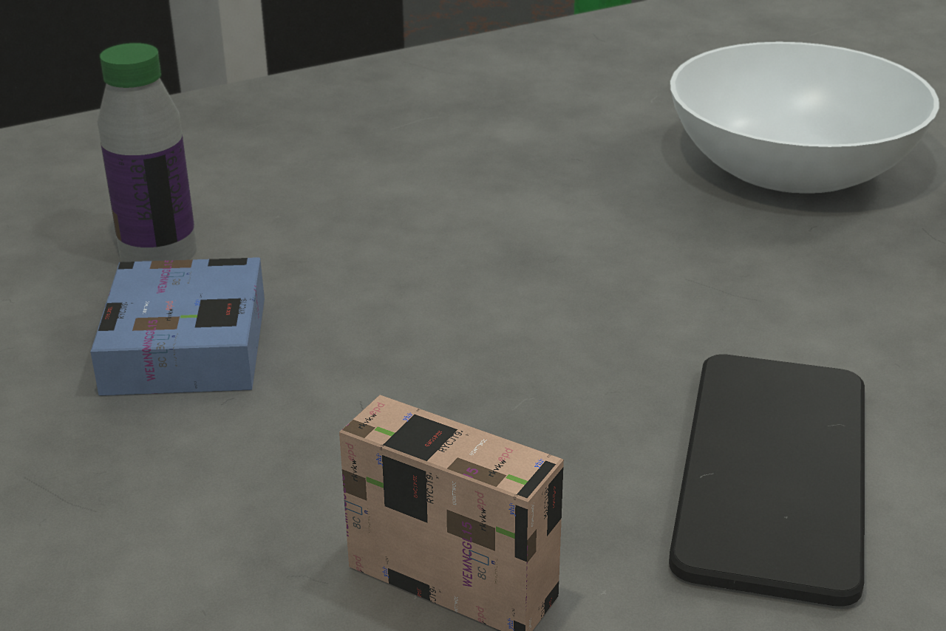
### nearer the camera? the bowl at (x=802, y=112) or the surface at (x=180, y=196)
The surface at (x=180, y=196)

### What's the camera's distance to the surface at (x=669, y=575)? No need to be exact. Spell it out.
Twenty-two inches

### Can you tell how far the box at (x=179, y=327) is from the camera? No need to be exact. Spell it out.
Twenty-six inches

### How far apart are the phone at (x=774, y=482) and the surface at (x=180, y=196) in real space, point to point? No need to be exact. Spell it out.
Fourteen inches

